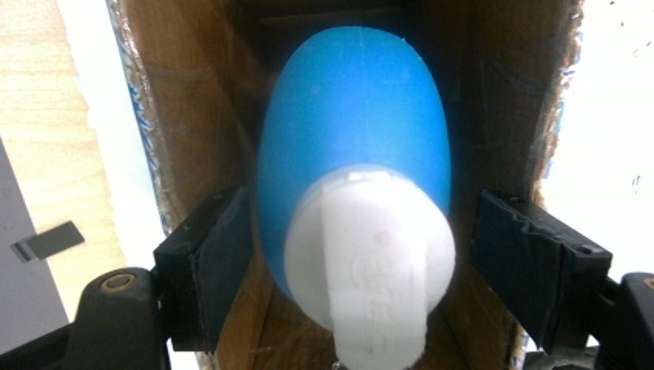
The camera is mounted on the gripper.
Please compute the straight-line distance between the surface at [560, 299] and the surface at [17, 36].
A: 85 centimetres
B: 34 centimetres
C: 54 centimetres
D: 135 centimetres
B
The surface at [17, 36] and the surface at [560, 299]: which is further from the camera?
A: the surface at [560, 299]
B: the surface at [17, 36]
B
So how far away from us is the surface at [551, 67] in this picture?
A: 8 centimetres
B: 35 centimetres
C: 17 centimetres
A
What's the distance to the surface at [122, 219] from the camera position?
A: 27 centimetres
B: 15 centimetres
A
Pick the farther one: the surface at [45, 99] or the surface at [215, 85].
A: the surface at [215, 85]
B: the surface at [45, 99]
B
How far from the camera would you say the surface at [539, 245] is? Answer in centimetres. Roughly is fine.
7 centimetres
The surface at [122, 219] and the surface at [539, 245]: distance?
A: 29 centimetres
B: 83 centimetres
C: 41 centimetres
D: 59 centimetres
A
